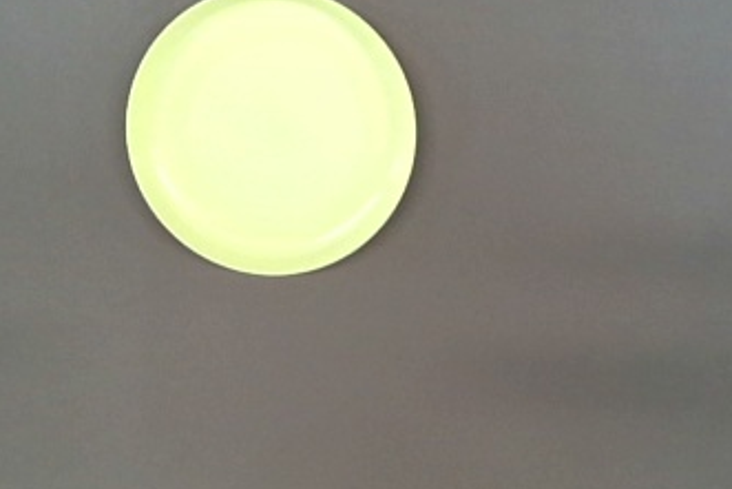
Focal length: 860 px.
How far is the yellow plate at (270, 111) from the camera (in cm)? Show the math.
Physical size ≈ 18.6 cm
Edges: (168, 26), (374, 233)
Apparent size = √((374 − 168)² + (233 − 26)²) = 292 px
Distance = focal length × physical size / apparent size = 860 × 18.6 / 292 = 54.8 cm
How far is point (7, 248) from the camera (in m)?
0.581
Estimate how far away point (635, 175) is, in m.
0.570
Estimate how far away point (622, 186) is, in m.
0.572
